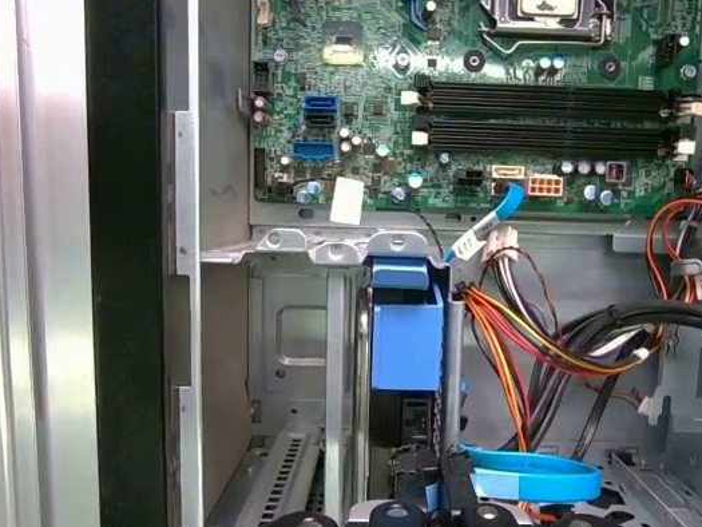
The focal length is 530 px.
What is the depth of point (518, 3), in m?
0.288
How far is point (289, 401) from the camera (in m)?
0.325
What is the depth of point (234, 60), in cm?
26.4
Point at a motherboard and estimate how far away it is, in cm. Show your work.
Position in the image: (439, 76)
Edges: (251, 70), (696, 82)
Size in pixels = √((696 - 251)² + (82 - 70)²) = 445 px
Real size ≈ 24.9 cm
Distance = focal length × real size / size in pixels = 530 × 24.9 / 445 = 29.7 cm
